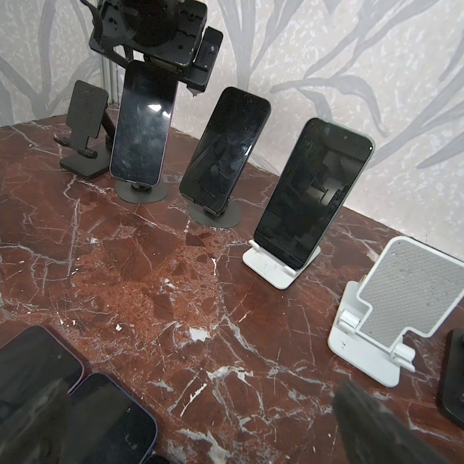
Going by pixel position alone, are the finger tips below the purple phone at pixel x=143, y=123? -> yes
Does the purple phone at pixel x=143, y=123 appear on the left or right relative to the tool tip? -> left
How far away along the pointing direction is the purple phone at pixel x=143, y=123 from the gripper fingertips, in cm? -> ~32.9 centimeters
